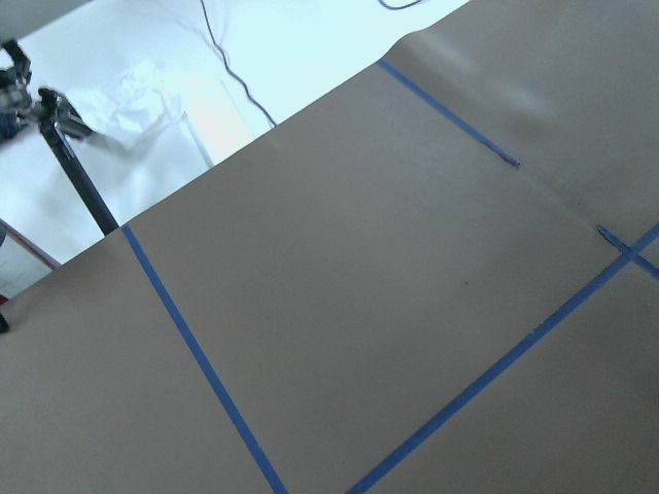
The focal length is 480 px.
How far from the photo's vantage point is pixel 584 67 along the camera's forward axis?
598mm

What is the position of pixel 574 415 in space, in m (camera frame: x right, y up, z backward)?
(0.211, -0.143, -0.413)

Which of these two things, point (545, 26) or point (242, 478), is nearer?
point (242, 478)

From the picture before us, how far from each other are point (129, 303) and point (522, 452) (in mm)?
419

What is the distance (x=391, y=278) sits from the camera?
49.8 centimetres

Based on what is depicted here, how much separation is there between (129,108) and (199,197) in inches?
12.47

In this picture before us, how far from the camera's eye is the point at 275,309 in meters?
0.50

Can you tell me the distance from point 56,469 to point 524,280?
489mm

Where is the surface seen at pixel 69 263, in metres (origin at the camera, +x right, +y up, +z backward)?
(-0.306, -0.017, -0.563)

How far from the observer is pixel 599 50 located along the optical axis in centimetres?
60.6

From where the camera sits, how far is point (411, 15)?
841 mm

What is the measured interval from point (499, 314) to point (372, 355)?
13.0cm

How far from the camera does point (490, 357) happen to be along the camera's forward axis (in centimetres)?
44.6

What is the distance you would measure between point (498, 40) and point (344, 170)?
286mm

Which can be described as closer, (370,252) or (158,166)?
(370,252)

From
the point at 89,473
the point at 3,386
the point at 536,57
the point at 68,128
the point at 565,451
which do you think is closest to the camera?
the point at 565,451

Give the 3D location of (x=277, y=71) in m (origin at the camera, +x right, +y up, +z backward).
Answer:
(-0.090, 0.305, -0.819)

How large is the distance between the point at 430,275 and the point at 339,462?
0.20 metres

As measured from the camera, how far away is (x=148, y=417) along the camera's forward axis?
46.4 cm

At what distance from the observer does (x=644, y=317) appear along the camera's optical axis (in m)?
0.44

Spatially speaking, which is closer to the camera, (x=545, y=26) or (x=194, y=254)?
(x=194, y=254)

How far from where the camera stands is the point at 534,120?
0.57 m

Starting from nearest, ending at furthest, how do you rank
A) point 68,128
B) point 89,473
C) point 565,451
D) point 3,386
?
1. point 565,451
2. point 89,473
3. point 3,386
4. point 68,128
